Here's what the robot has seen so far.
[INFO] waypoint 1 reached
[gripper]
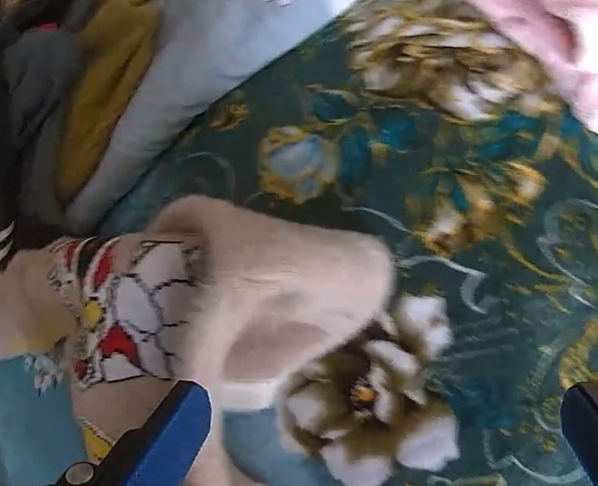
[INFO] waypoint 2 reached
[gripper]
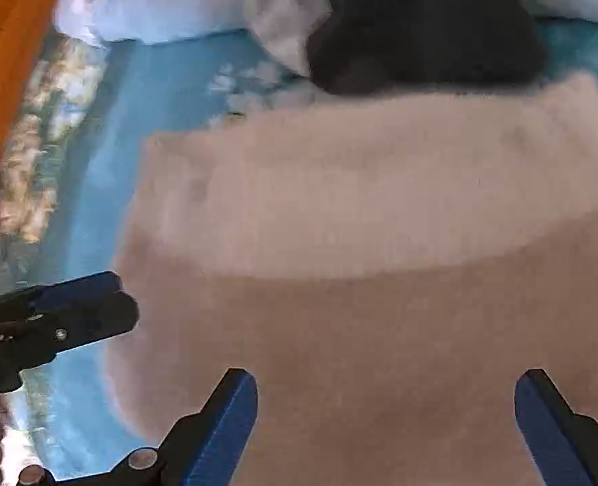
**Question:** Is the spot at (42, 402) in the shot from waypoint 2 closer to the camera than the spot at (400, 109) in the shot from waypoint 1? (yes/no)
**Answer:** No.

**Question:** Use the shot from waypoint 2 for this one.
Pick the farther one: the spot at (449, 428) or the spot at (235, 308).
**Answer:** The spot at (235, 308).

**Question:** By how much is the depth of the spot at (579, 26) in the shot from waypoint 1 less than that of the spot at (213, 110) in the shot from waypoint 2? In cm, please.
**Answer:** 11.4 cm.

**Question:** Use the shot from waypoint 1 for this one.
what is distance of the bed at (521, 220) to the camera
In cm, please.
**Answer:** 26.4 cm.

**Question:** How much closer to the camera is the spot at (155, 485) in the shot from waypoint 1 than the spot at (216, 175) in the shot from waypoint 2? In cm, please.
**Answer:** 16.4 cm.

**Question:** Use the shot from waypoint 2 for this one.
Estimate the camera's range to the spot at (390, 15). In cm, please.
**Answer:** 19.3 cm.

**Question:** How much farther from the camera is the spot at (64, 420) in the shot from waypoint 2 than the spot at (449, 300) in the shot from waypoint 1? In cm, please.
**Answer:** 12.2 cm.

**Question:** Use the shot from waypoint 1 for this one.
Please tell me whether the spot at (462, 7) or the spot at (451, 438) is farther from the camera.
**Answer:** The spot at (462, 7).

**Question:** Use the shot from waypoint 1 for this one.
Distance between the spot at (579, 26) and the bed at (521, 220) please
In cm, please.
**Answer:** 14.7 cm.

